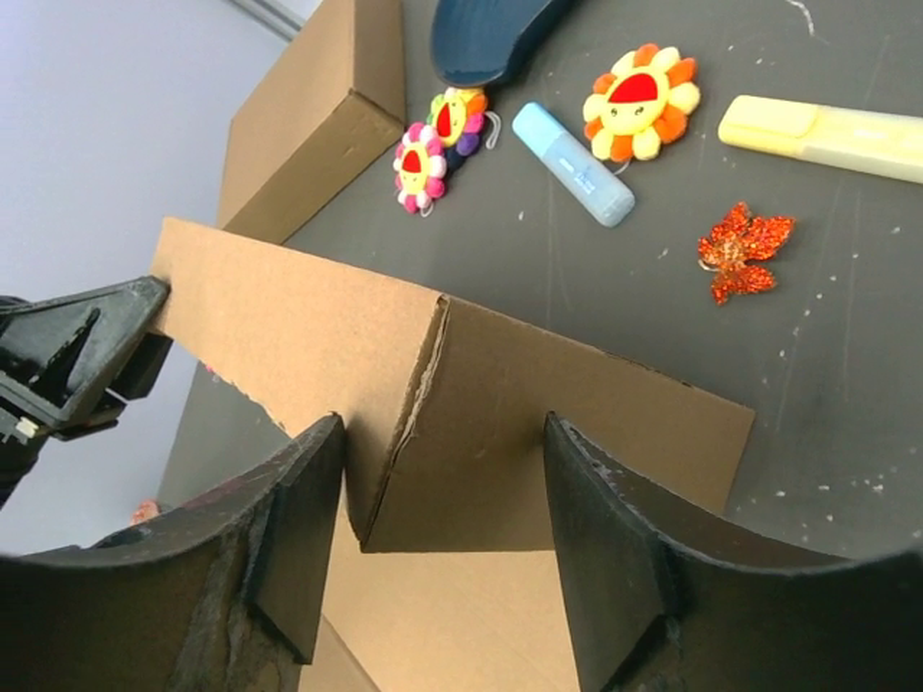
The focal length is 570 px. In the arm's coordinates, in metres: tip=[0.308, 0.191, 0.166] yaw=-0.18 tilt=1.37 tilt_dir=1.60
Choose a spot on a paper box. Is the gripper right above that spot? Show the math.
Paper box: pixel (443, 385)
Where the gripper would land: (447, 427)
Error right in the picture ≈ 0.018 m
Error up in the picture ≈ 0.002 m
Picture right, in the arm's axes = (cos(yaw), sin(yaw)) = (cos(-0.18), sin(-0.18)) = (0.984, -0.179)
Picture up, in the arm's axes = (-sin(yaw), cos(yaw)) = (0.179, 0.984)
Move = error right × picture right + error up × picture up = 0.018 × (0.984, -0.179) + 0.002 × (0.179, 0.984) = (0.018, -0.001) m
Target = tip + move = (0.308, 0.191) + (0.018, -0.001) = (0.326, 0.190) m
Length of the move = √(0.018² + (-0.001)²) = 0.018 m
Lined up (within 0.02 m)? 0.018 < 0.02, so yes
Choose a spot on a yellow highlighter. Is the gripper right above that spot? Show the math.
Yellow highlighter: pixel (857, 140)
Where the gripper would land: (447, 427)
Error right in the picture ≈ 0.097 m
Error up in the picture ≈ 0.130 m
Picture right, in the arm's axes = (cos(yaw), sin(yaw)) = (cos(-0.18), sin(-0.18)) = (0.984, -0.179)
Picture up, in the arm's axes = (-sin(yaw), cos(yaw)) = (0.179, 0.984)
Move = error right × picture right + error up × picture up = 0.097 × (0.984, -0.179) + 0.130 × (0.179, 0.984) = (0.119, 0.111) m
Target = tip + move = (0.308, 0.191) + (0.119, 0.111) = (0.427, 0.302) m
Length of the move = √(0.119² + 0.111²) = 0.163 m
Lined up (within 0.02 m)? 0.163 ≥ 0.02, so no
